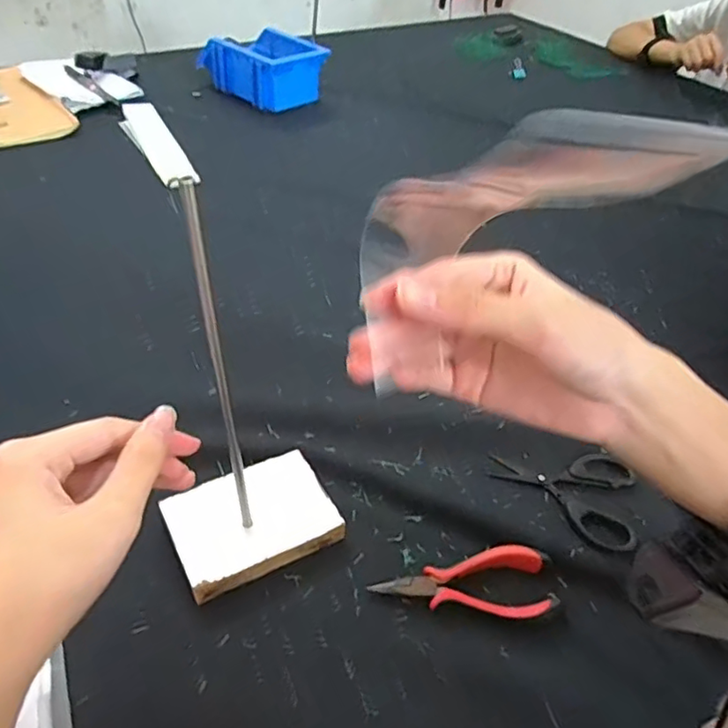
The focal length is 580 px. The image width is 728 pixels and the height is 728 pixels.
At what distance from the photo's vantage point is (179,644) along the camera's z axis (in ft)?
1.078

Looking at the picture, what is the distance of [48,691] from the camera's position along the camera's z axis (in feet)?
1.013

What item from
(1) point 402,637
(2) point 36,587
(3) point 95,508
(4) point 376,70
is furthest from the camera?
(4) point 376,70

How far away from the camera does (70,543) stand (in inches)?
8.29

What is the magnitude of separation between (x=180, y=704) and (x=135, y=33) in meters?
1.923

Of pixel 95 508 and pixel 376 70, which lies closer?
pixel 95 508

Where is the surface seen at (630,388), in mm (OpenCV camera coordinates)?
(113, 10, 245)

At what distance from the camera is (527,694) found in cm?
32.4

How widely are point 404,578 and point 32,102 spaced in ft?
2.649

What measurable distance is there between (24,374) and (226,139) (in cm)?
48.6

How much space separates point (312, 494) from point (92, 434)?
172mm

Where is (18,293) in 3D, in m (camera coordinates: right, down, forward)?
(-0.321, -0.066, 0.536)

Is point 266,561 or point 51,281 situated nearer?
point 266,561

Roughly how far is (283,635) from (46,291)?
0.395 m

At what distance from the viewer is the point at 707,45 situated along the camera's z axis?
3.609 feet

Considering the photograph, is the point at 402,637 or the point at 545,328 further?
the point at 402,637

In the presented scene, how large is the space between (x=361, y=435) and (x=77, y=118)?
64.1cm

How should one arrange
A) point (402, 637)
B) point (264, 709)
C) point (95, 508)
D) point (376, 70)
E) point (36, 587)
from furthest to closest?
point (376, 70)
point (402, 637)
point (264, 709)
point (95, 508)
point (36, 587)

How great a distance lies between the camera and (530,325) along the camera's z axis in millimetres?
228

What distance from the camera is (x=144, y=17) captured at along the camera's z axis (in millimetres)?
1705

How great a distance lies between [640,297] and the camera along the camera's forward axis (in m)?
0.628

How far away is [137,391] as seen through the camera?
0.471 metres

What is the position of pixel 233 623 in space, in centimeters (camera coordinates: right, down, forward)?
(-7.7, 15.3, 34.1)
